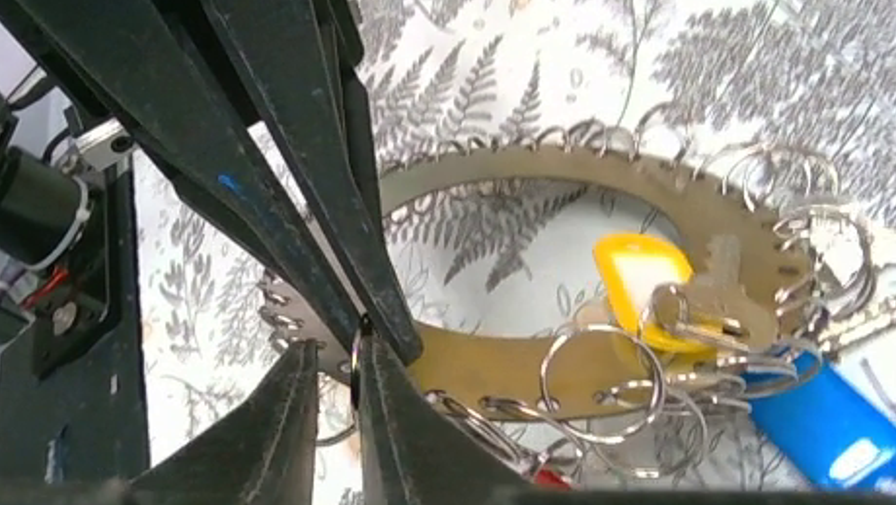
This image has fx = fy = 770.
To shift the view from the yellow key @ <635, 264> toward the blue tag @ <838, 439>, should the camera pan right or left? right
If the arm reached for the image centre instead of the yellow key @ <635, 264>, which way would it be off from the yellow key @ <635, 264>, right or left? left
